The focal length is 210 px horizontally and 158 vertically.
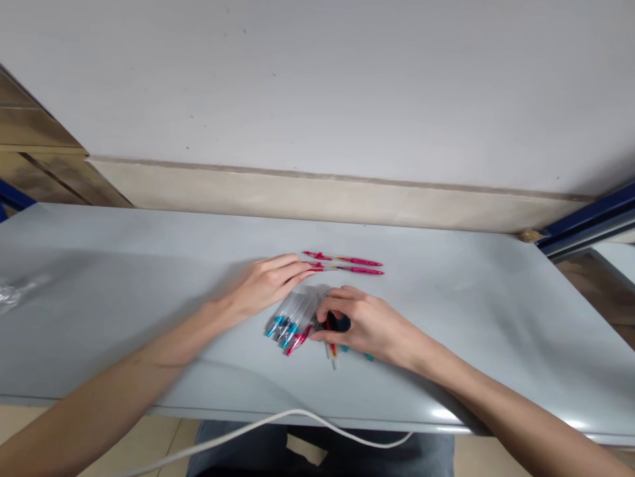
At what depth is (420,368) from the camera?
214mm

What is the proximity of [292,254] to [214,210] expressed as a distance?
10.84 inches

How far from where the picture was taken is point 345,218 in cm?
46.6

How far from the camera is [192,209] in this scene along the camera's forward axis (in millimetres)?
457

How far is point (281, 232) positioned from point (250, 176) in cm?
15.2

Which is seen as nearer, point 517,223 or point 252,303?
point 252,303

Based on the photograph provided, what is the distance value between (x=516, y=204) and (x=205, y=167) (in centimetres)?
58.3

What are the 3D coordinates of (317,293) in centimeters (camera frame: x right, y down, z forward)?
(-0.1, 11.5, 33.5)

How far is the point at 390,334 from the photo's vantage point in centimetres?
22.6

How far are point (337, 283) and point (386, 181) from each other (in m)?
0.258

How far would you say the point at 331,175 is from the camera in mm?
385

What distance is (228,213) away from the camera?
459 mm

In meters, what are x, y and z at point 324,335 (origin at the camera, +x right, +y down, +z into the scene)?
(0.008, 0.158, 0.261)

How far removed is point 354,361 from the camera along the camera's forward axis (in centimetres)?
27.2

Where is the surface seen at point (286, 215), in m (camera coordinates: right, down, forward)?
(-0.071, -0.066, 0.462)

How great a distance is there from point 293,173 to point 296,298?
284mm

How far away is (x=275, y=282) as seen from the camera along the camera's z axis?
251 millimetres

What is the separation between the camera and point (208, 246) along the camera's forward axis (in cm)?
38.3

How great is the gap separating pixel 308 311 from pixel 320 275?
0.254 feet
